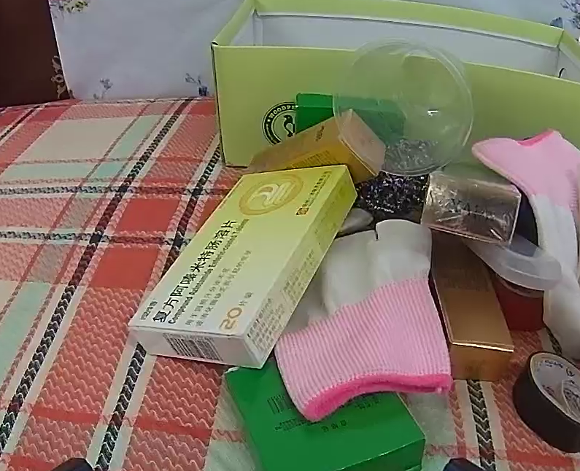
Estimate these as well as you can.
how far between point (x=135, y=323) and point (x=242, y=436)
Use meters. About 0.070 m
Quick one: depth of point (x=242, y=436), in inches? About 8.1 in
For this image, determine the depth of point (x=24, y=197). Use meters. About 0.345 m
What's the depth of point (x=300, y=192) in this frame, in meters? About 0.271 m
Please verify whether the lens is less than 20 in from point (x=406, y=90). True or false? True
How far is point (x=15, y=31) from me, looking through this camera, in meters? About 0.464 m
